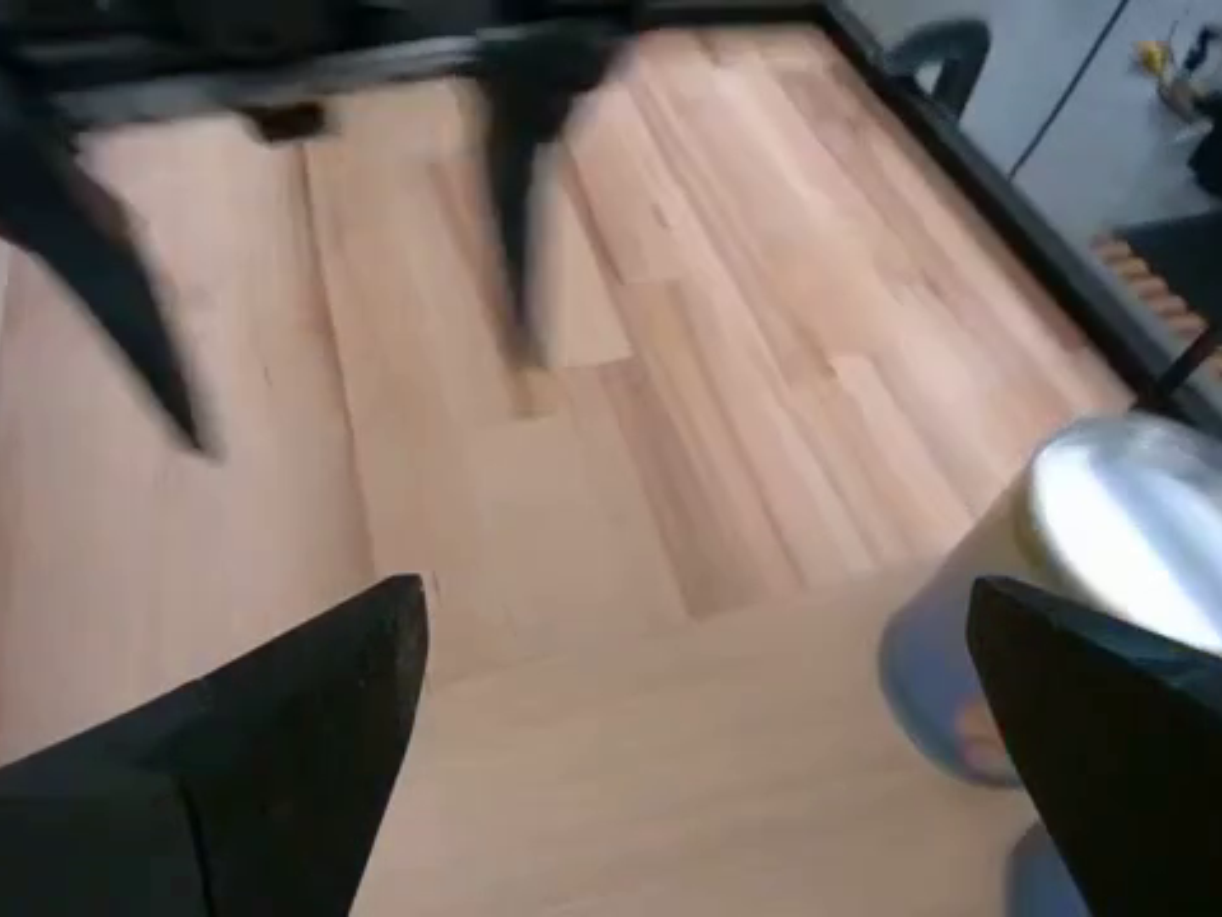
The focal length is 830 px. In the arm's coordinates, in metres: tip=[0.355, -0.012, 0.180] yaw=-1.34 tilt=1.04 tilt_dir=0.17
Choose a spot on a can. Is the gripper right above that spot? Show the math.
Can: at (1139, 520)
Going straight down, the gripper lands at: (612, 867)
Error right in the image ≈ 0.116 m
Error up in the image ≈ 0.058 m
Image right, in the arm's axes = (cos(yaw), sin(yaw)) = (cos(-1.34), sin(-1.34)) = (0.229, -0.973)
Image up, in the arm's axes = (-sin(yaw), cos(yaw)) = (0.973, 0.229)
Move = error right × image right + error up × image up = 0.116 × (0.229, -0.973) + 0.058 × (0.973, 0.229) = (0.083, -0.100) m
Target = tip + move = (0.355, -0.012) + (0.083, -0.100) = (0.438, -0.112) m
Distance to move = √(0.083² + (-0.100)²) = 0.130 m
Lined up (within 0.02 m)? 0.130 ≥ 0.02, so no
